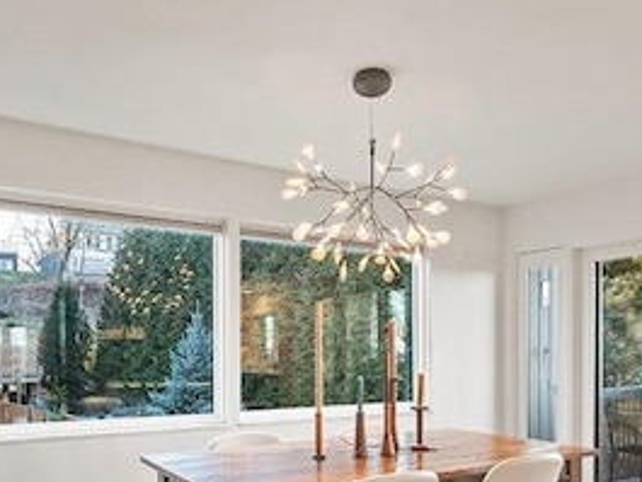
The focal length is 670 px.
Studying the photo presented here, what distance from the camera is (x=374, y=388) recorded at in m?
4.85

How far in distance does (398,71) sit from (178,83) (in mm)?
941

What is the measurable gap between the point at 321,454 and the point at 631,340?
2809 mm

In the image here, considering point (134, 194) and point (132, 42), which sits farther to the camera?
point (134, 194)

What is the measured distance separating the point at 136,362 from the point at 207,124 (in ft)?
4.57

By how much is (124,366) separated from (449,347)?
8.10 feet

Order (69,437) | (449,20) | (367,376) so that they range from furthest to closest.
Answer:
(367,376) → (69,437) → (449,20)

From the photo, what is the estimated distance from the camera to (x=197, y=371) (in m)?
3.98

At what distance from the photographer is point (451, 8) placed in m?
2.41

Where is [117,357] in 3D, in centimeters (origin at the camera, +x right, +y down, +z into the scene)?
(-116, 68, 375)

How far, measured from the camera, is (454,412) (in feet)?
16.3

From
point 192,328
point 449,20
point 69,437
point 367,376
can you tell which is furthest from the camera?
point 367,376

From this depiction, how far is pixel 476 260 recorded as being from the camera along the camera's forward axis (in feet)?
17.5

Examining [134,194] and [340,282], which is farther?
[340,282]

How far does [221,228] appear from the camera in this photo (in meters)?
4.14

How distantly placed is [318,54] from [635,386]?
3.24 m

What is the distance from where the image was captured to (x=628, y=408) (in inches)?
177

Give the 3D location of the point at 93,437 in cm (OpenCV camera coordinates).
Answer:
(-122, 106, 347)

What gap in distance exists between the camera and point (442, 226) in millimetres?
5203

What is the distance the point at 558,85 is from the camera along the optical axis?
3.09 m

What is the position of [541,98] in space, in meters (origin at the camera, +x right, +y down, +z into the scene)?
(1.01, -0.62, 3.22)

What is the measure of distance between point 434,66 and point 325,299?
216 cm
